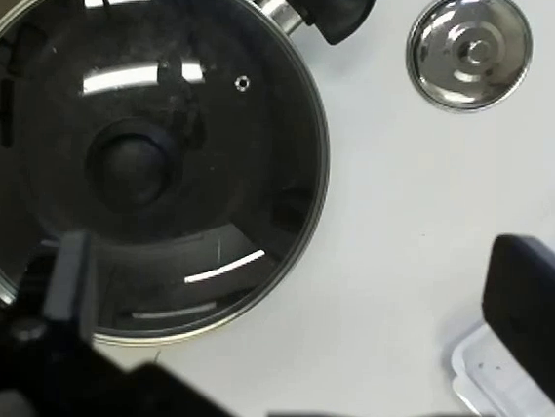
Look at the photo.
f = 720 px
### Tell me how far it is between the spot at pixel x=530, y=173 and the spot at pixel x=401, y=82. Report lengths in inches.
Around 4.9 in.

### What's the z-distance of the spot at pixel x=530, y=173 from the camera in inches?
The spot at pixel x=530, y=173 sits about 23.7 in away.

### Along the viewing direction, how far away is the spot at pixel x=130, y=290 in inches?
20.0 in.

### What's the depth to the spot at pixel x=401, y=82 in inches?
Depth: 22.6 in.

### Where along the depth axis is the spot at pixel x=487, y=78, counting from the camera in inches?
Around 22.5 in.

